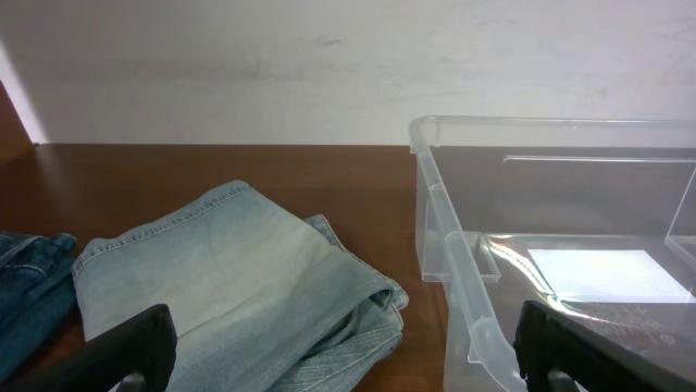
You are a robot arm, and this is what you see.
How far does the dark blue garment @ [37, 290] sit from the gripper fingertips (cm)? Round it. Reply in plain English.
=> Measured at the fingertips, my distance to the dark blue garment @ [37, 290] is 31 centimetres.
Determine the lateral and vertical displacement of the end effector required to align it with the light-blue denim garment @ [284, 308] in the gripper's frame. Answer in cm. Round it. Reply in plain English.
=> To line the gripper up with the light-blue denim garment @ [284, 308] in its own frame, it should move 5 centimetres left and 12 centimetres down.
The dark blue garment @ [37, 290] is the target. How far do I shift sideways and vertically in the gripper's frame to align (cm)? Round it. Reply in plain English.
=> To center the dark blue garment @ [37, 290] on the tool axis, the gripper moves 25 centimetres left and 12 centimetres down.
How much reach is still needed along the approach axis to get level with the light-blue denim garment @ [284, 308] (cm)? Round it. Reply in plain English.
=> The along-axis distance from the fingertips to the light-blue denim garment @ [284, 308] works out to 13 centimetres.
